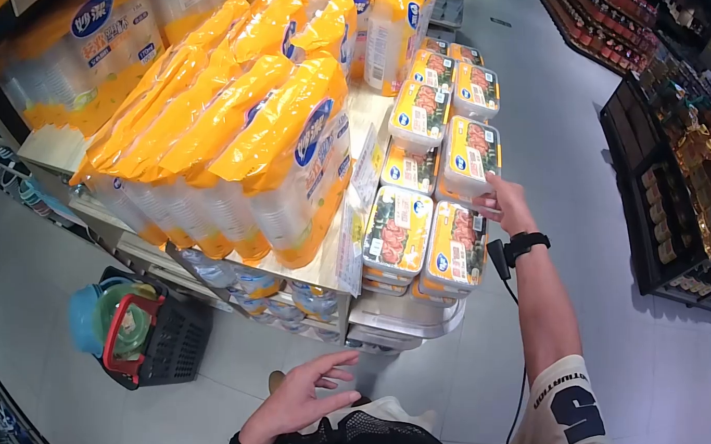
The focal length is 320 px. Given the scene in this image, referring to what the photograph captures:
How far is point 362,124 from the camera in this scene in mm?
724

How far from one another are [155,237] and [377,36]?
0.64 metres

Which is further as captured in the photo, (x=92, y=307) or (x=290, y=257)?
(x=92, y=307)

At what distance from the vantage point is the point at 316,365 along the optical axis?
1.217 ft

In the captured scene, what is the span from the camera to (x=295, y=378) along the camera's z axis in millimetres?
350

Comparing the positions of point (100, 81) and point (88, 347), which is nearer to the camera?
point (100, 81)

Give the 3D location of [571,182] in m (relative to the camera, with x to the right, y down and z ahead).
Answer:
(1.565, -0.297, 1.930)

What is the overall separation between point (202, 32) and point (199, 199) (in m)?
0.36

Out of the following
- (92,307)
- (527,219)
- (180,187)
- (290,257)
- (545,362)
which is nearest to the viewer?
(545,362)

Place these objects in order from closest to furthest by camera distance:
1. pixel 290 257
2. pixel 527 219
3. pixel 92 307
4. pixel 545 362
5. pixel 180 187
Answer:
pixel 545 362, pixel 180 187, pixel 527 219, pixel 290 257, pixel 92 307

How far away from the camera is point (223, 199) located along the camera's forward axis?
17.31 inches

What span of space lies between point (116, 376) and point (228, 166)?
32.83 inches

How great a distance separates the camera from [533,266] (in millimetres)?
414

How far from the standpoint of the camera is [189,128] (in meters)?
0.38

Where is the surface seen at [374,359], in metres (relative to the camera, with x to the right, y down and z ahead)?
(0.076, 0.577, 1.263)

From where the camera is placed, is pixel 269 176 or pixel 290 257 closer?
pixel 269 176

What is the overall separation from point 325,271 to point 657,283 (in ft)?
8.12

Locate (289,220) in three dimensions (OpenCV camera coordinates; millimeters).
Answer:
(-96, -2, 457)

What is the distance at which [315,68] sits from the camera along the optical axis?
44.1cm

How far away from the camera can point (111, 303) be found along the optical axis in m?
0.78

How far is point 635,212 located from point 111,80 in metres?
2.94

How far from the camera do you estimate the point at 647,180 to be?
68.20 inches

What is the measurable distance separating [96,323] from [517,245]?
43.69 inches
